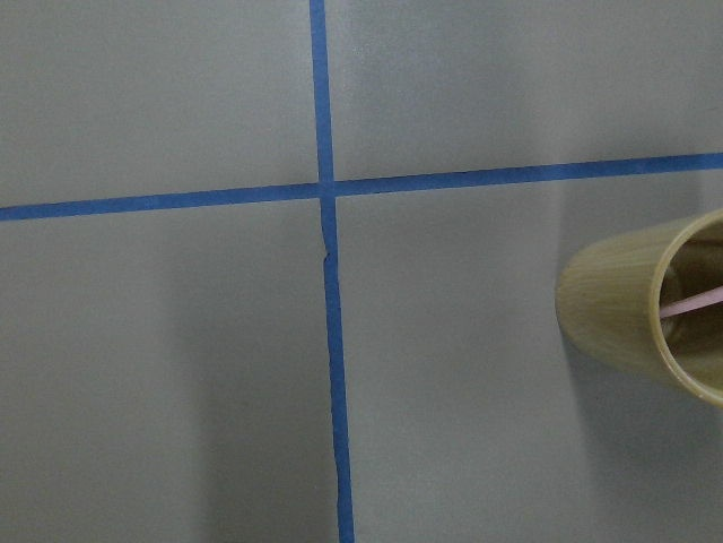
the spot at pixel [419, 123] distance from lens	34.3 cm
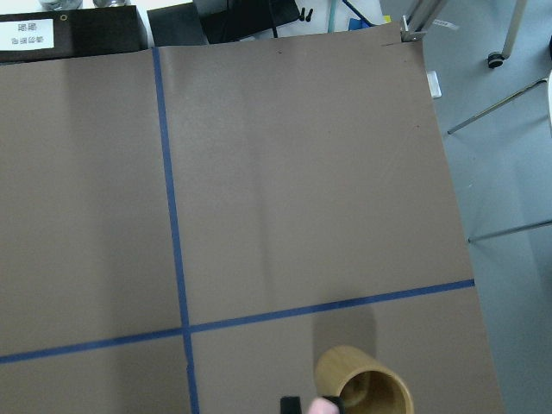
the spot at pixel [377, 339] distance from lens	53.2 cm
